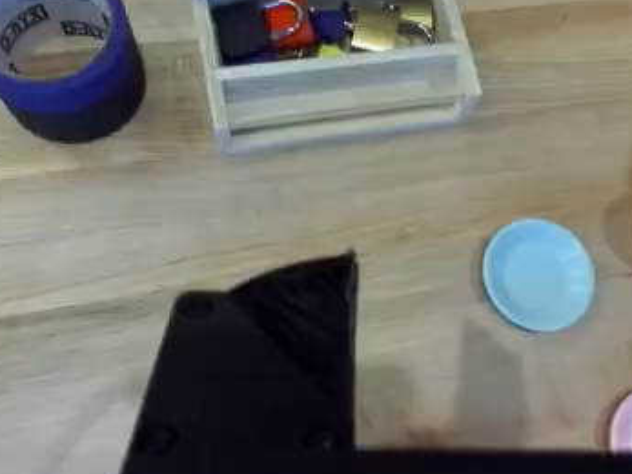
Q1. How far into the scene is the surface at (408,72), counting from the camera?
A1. 47.2cm or so.

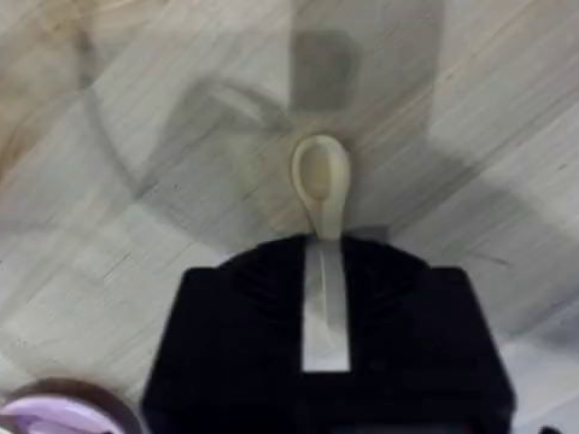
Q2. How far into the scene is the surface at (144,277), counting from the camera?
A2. 22.1cm or so.

